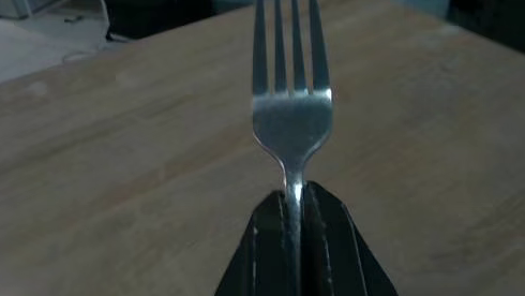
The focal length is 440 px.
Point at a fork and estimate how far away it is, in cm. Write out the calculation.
Location: (291, 119)
Edges: (254, 132), (329, 132)
Apparent size = 329 − 254 = 75 px
Actual size ≈ 2.1 cm
Depth = focal length × actual size ÷ apparent size = 440 × 2.1 ÷ 75 = 12.3 cm
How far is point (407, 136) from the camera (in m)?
0.357
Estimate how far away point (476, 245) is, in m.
0.274
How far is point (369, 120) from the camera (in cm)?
37.6
